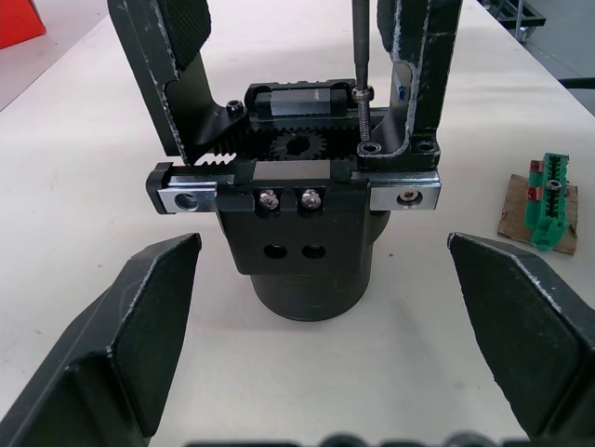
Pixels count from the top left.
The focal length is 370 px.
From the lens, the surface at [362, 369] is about 5 in away.
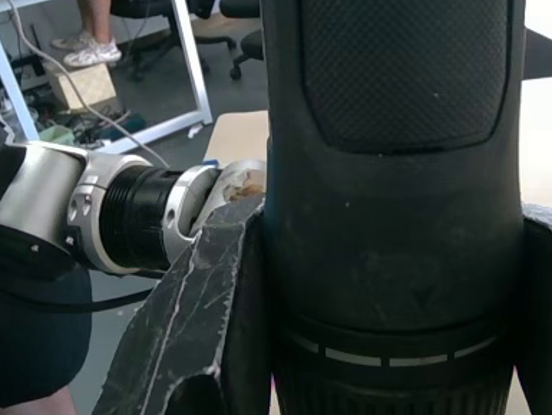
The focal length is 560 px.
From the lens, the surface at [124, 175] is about 12 in away.
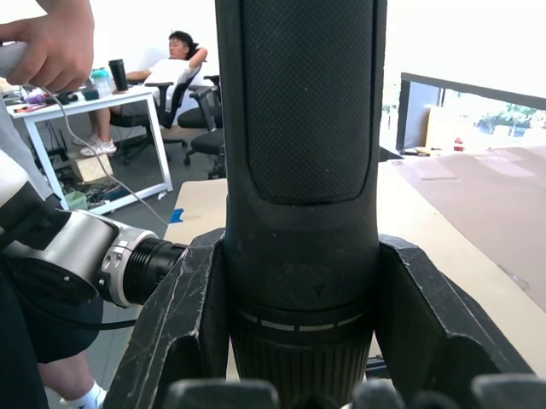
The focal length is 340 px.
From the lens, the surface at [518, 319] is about 12 in away.
